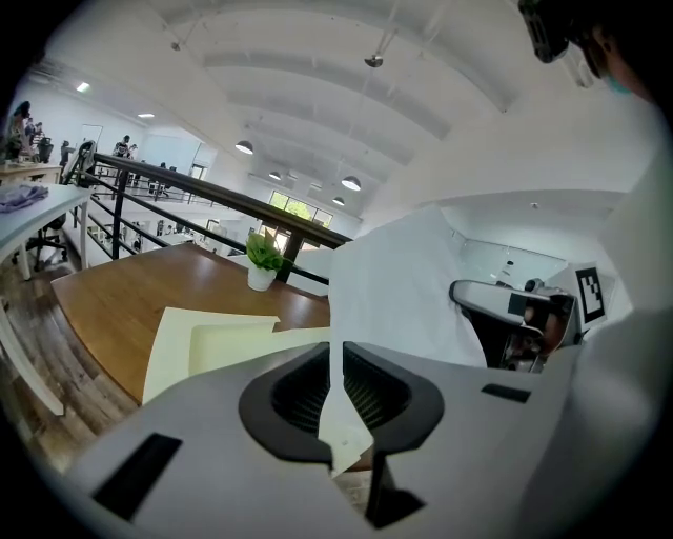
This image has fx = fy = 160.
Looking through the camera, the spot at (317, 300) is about 0.660 meters away.
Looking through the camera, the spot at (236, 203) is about 0.610 meters away.
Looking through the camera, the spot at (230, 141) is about 3.514 meters away.
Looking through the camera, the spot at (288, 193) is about 5.689 meters away.
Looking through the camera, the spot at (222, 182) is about 4.242 meters away.
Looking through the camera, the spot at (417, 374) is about 0.061 meters away.
